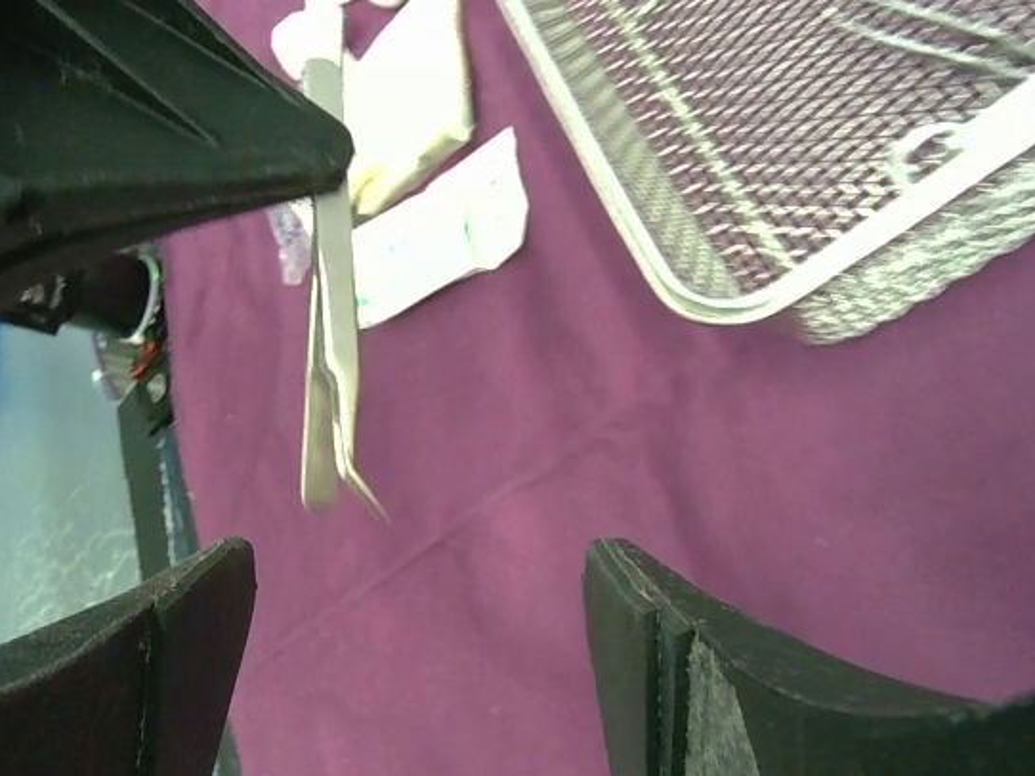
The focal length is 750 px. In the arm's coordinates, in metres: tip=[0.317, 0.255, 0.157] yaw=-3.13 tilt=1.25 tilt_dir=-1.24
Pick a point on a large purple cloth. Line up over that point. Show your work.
Large purple cloth: at (862, 492)
Going straight down, the gripper lands at: (702, 587)
Gap right in the picture ≈ 0.052 m
Gap up in the picture ≈ 0.024 m
Picture right, in the arm's axes = (cos(yaw), sin(yaw)) = (cos(-3.13), sin(-3.13)) = (-1.000, -0.012)
Picture up, in the arm's axes = (-sin(yaw), cos(yaw)) = (0.012, -1.000)
Move = gap right * picture right + gap up * picture up = 0.052 * (-1.000, -0.012) + 0.024 * (0.012, -1.000) = (-0.052, -0.025) m
Target = tip + move = (0.317, 0.255) + (-0.052, -0.025) = (0.265, 0.230) m
Distance to move = sqrt((-0.052)^2 + (-0.025)^2) = 0.058 m
Lined up already (within 0.02 m)? 0.058 >= 0.02, so no
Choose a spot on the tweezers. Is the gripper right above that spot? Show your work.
Tweezers: at (335, 234)
Going straight down, the gripper lands at: (702, 587)
Gap right in the picture ≈ -0.027 m
Gap up in the picture ≈ 0.080 m
Picture right, in the arm's axes = (cos(yaw), sin(yaw)) = (cos(-3.13), sin(-3.13)) = (-1.000, -0.012)
Picture up, in the arm's axes = (-sin(yaw), cos(yaw)) = (0.012, -1.000)
Move = gap right * picture right + gap up * picture up = -0.027 * (-1.000, -0.012) + 0.080 * (0.012, -1.000) = (0.028, -0.080) m
Target = tip + move = (0.317, 0.255) + (0.028, -0.080) = (0.345, 0.175) m
Distance to move = sqrt(0.028^2 + (-0.080)^2) = 0.085 m
Lined up (within 0.02 m)? 0.085 >= 0.02, so no
